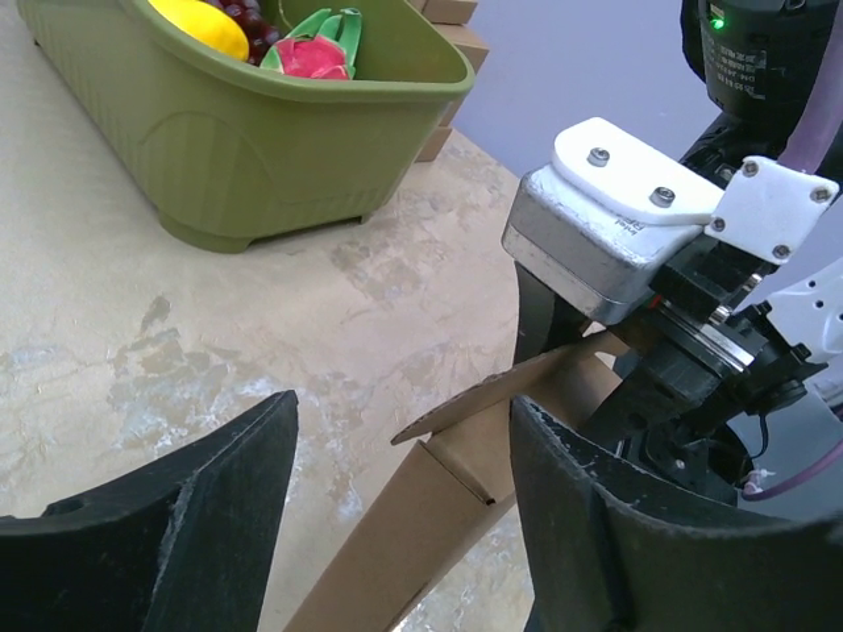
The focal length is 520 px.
which closer to fingertip, the box at (452, 487) or the olive-green plastic bin at (244, 154)
Answer: The box.
